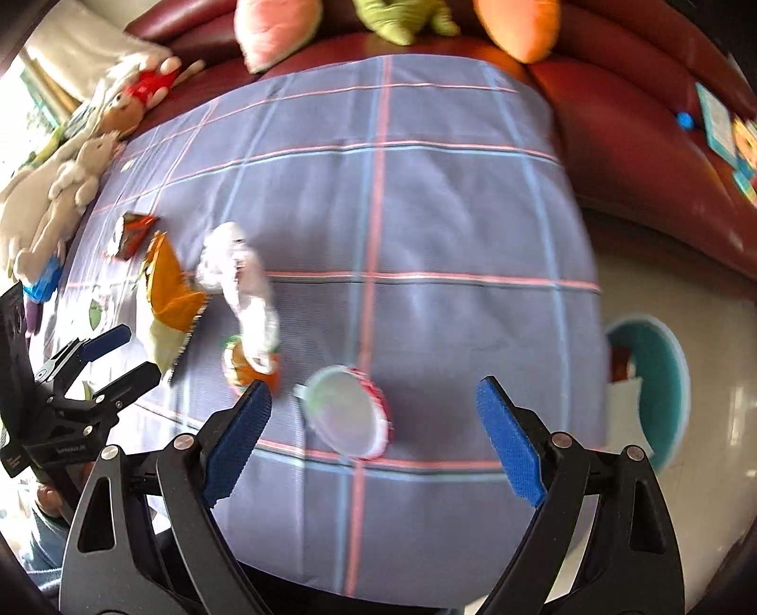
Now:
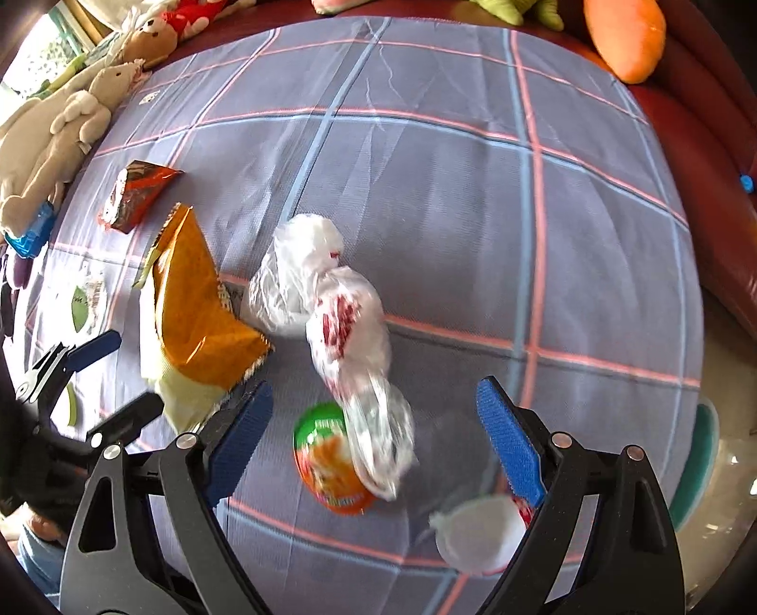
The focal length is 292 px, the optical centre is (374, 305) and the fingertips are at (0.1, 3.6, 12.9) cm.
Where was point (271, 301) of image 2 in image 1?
[206, 273]
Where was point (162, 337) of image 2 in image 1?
[150, 302]
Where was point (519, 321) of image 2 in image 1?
[357, 258]
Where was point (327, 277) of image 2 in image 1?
[230, 252]
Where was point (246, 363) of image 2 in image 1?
[195, 311]
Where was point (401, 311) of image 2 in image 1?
[280, 268]
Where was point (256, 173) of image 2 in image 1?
[203, 209]
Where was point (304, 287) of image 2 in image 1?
[219, 258]
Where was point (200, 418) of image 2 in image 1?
[173, 358]
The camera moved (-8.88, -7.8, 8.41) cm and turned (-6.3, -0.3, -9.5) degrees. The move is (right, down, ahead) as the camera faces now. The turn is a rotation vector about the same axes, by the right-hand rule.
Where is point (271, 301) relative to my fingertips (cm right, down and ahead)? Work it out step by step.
Match in image 1: (206, 273)
Lens distortion: too large to triangulate
Estimated depth: about 14.3 cm
Right of the camera: about -5.3 cm
Down from the camera: about -0.2 cm
Offset = (right, down, depth) - fingertips = (-5.3, -0.2, 14.3) - (0.1, 3.6, 12.9) = (-5.4, -3.8, 1.4) cm
Would the fingertips close on that exact spot? no
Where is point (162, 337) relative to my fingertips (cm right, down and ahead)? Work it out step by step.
Match in image 1: (150, 302)
Lens distortion: too large to triangulate
Estimated depth: about 12.7 cm
Right of the camera: about -11.5 cm
Down from the camera: about 1.7 cm
Offset = (right, down, depth) - fingertips = (-11.5, 1.7, 12.7) - (0.1, 3.6, 12.9) = (-11.6, -1.9, -0.2) cm
Would the fingertips close on that exact spot? no
